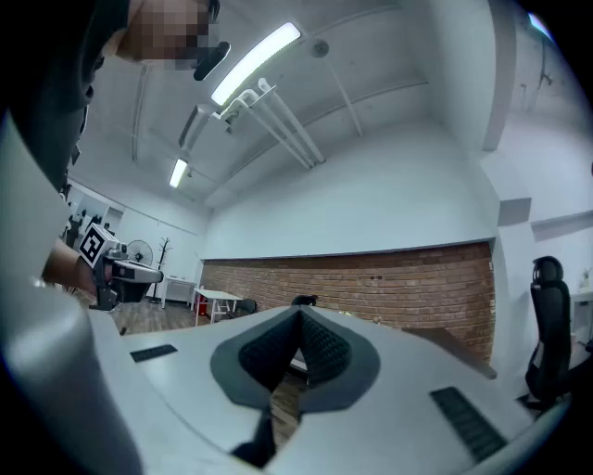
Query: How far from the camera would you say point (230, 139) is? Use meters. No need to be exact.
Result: 1.9 m.
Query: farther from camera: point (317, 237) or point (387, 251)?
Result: Point (317, 237).
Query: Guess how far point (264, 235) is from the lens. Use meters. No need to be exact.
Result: 2.1 m.
